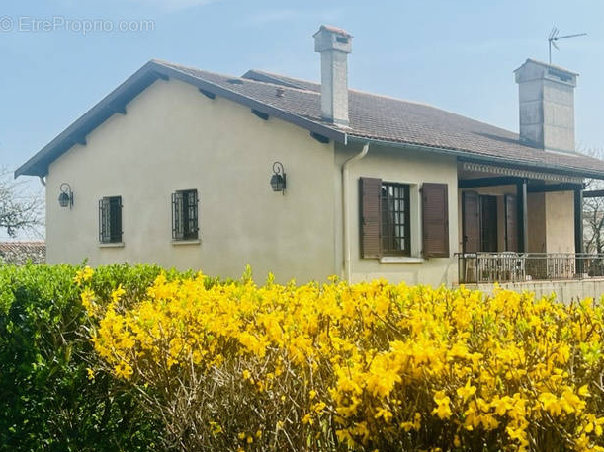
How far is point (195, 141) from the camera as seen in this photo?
18.2 metres

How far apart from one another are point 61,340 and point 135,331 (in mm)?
1130

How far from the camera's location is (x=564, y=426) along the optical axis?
318 centimetres

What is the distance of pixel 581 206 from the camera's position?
2425cm

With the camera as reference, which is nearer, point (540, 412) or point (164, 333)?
point (540, 412)

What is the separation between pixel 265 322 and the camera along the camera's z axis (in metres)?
4.34

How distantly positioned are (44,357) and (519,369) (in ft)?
11.5

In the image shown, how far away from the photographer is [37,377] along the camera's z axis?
5515mm

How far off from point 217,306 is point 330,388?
1745 millimetres

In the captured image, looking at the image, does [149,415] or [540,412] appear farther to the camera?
[149,415]

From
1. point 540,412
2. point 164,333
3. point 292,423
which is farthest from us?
point 164,333

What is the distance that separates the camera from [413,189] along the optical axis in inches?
686

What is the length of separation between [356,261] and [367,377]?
41.3 ft

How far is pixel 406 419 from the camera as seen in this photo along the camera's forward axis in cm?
330

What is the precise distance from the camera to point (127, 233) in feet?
65.0

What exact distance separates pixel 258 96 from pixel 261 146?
71.7 inches

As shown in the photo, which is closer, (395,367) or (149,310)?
(395,367)

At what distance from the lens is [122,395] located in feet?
18.4

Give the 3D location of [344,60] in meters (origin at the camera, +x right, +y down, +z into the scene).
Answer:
(0.90, -3.51, 17.40)

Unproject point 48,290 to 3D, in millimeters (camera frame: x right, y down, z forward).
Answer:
(-1768, 452, 5726)

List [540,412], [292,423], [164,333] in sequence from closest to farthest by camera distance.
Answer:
[540,412] < [292,423] < [164,333]

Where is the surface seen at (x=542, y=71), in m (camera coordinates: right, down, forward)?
(7.17, -4.62, 24.54)

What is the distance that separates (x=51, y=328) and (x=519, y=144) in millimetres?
20202
